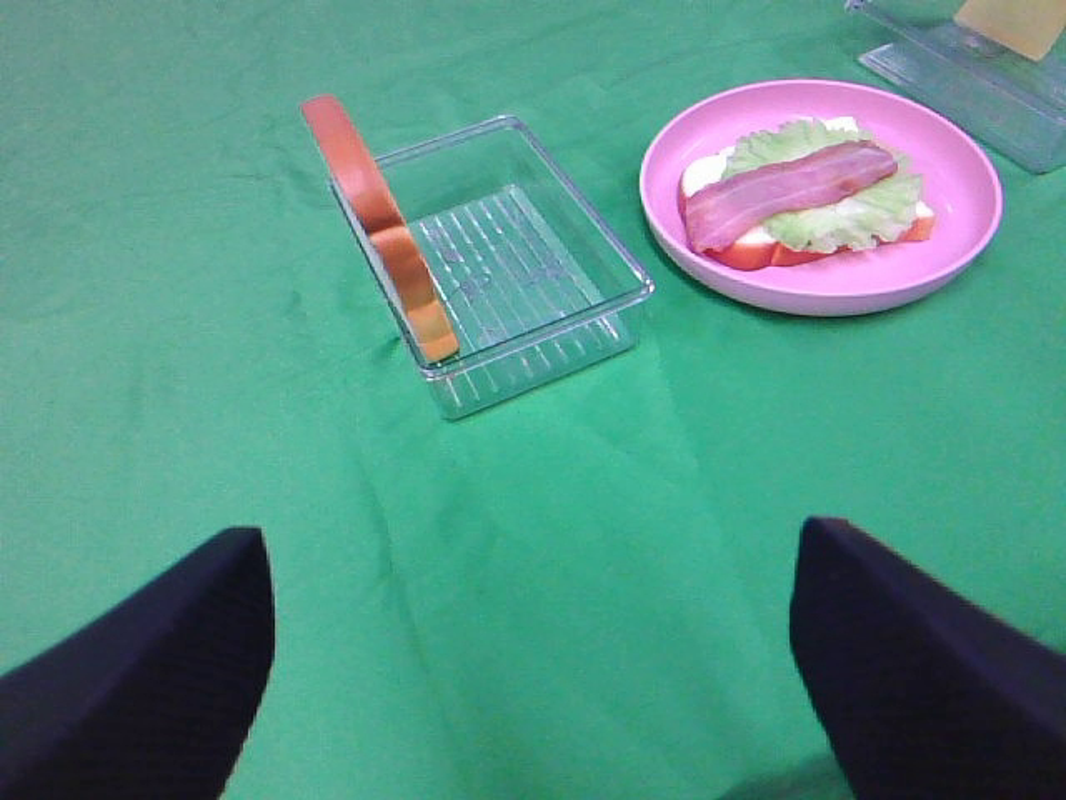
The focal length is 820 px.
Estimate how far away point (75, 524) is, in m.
0.425
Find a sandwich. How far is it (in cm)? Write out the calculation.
Pixel: (808, 190)
Edges: (682, 213), (908, 170)
Apparent size = √((908 - 682)² + (213 - 170)²) = 230 px
Physical size ≈ 13.8 cm
Distance from the camera = focal length · physical size / apparent size = 820 · 13.8 / 230 = 49.2 cm
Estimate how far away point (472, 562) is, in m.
0.391
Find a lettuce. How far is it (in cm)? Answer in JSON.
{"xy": [875, 215], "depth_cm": 48.7}
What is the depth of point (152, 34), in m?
0.764
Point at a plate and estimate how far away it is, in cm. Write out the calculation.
Pixel: (890, 275)
Edges: (642, 197), (1001, 197)
Apparent size = 1001 - 642 = 359 px
Physical size ≈ 20.6 cm
Distance from the camera = focal length · physical size / apparent size = 820 · 20.6 / 359 = 47.1 cm
